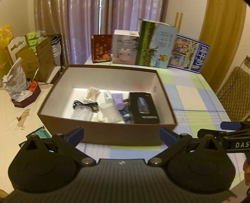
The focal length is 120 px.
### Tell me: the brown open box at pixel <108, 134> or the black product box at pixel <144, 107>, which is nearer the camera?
The brown open box.

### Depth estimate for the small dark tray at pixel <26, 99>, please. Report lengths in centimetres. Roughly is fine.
69cm.

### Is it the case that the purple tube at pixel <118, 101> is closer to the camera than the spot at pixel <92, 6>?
Yes.

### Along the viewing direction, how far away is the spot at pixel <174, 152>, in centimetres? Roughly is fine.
7cm.

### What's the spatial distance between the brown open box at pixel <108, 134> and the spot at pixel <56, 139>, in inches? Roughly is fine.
8in.

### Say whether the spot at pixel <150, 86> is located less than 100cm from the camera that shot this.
Yes.

